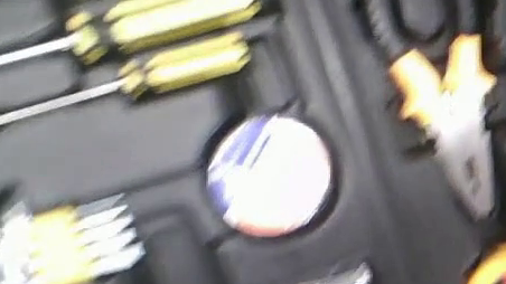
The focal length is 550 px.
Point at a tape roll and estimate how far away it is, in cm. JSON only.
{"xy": [270, 172], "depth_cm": 24.7}
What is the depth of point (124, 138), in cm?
24.2
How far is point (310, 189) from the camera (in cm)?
24.9
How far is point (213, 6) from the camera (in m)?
0.243
